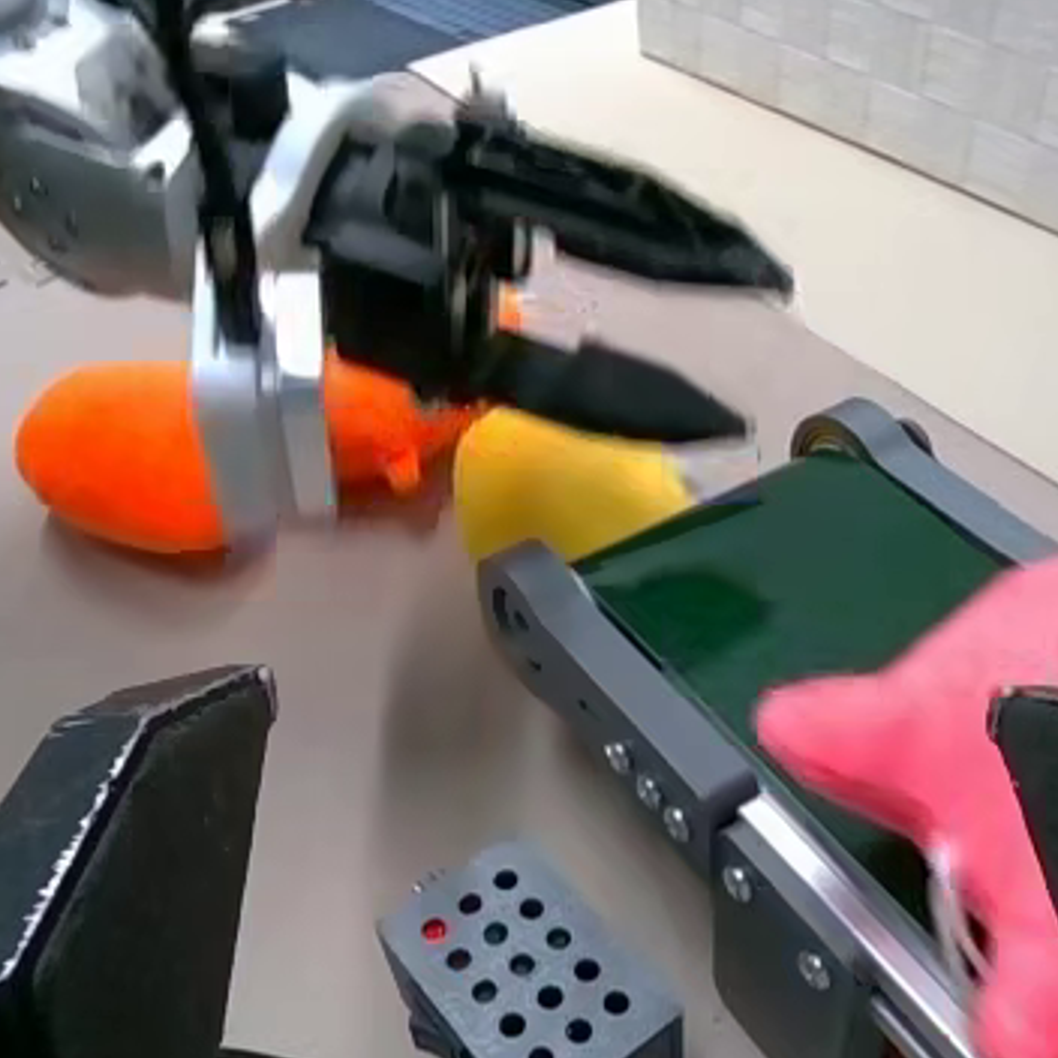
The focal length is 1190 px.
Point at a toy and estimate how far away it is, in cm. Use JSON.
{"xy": [554, 485], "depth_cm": 34.4}
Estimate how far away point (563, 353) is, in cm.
29.5
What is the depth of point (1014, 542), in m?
0.274
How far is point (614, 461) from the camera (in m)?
0.347
